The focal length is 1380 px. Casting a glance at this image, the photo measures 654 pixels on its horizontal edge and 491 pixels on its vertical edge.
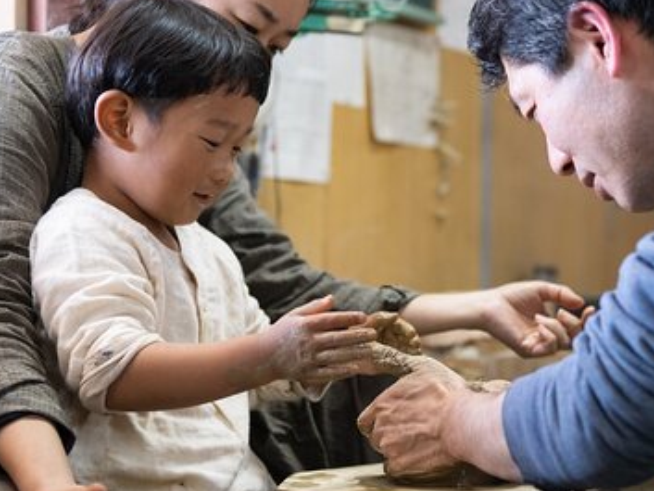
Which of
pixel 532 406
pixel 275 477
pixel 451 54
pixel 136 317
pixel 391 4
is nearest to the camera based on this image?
pixel 532 406

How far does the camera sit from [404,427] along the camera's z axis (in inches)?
71.2

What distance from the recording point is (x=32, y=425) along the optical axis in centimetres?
165

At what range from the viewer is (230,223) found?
2.68m

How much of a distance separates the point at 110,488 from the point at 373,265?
2.49m

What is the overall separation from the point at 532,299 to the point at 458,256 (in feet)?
7.70

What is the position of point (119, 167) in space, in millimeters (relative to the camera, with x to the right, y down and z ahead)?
(-305, -115, 2043)

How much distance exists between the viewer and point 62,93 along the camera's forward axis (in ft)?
7.03

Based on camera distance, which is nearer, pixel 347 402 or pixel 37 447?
pixel 37 447

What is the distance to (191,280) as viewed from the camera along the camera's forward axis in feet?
6.91

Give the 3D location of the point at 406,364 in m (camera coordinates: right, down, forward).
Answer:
(0.11, 0.16, 1.88)

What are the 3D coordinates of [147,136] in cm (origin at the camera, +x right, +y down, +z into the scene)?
(-26, -16, 201)

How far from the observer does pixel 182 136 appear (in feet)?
6.54

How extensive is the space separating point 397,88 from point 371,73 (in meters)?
0.14

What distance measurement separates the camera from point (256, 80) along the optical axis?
2.05m

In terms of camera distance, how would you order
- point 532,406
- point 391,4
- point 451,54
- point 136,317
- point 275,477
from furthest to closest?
point 451,54
point 391,4
point 275,477
point 136,317
point 532,406

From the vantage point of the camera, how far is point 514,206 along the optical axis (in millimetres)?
5097

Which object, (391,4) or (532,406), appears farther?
(391,4)

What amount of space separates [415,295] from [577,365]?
1116 millimetres

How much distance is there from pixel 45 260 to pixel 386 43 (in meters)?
2.63

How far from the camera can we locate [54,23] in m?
3.02

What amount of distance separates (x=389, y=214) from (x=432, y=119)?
1.33ft

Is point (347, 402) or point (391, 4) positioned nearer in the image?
point (347, 402)
